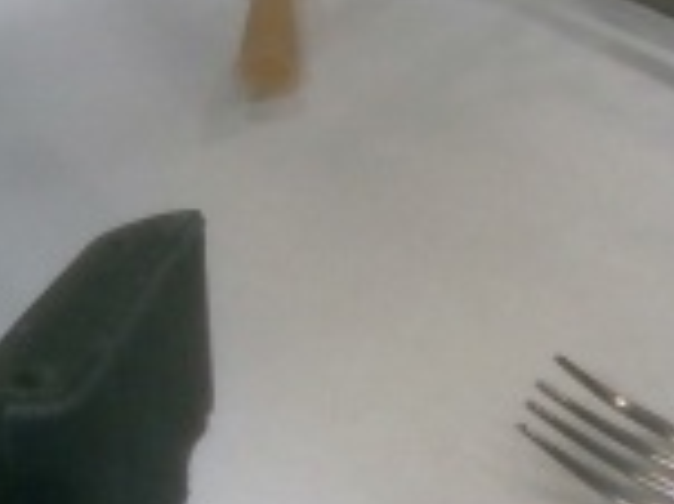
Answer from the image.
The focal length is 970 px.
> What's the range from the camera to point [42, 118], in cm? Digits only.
34.8
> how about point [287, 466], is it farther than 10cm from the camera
yep
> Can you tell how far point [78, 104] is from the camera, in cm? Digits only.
34.9
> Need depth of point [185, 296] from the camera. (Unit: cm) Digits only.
9.5
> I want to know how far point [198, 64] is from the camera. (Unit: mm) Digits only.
347
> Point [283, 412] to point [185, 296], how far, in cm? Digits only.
14.7
